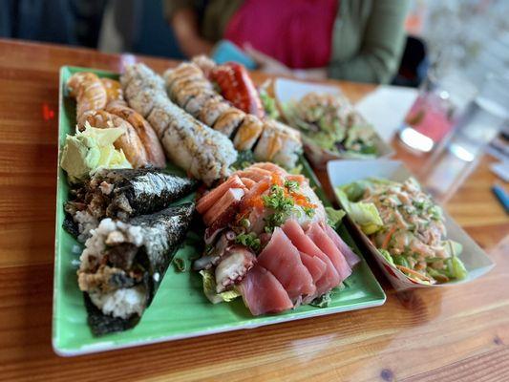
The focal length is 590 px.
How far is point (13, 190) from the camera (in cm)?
46.3
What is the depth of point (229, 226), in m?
0.47
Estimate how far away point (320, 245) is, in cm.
46.7
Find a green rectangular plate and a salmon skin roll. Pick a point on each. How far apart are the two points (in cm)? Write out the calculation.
Green rectangular plate: at (176, 285), depth ≈ 42.9 cm
Salmon skin roll: at (230, 116), depth ≈ 56.1 cm
Offset in the image plane ≈ 14.5 cm
Depth offset = 56.1 - 42.9 = 13.2 cm
Total distance = √(offset in the image plane² + depth offset²) = √(14.5² + 13.2²) = 19.6 cm
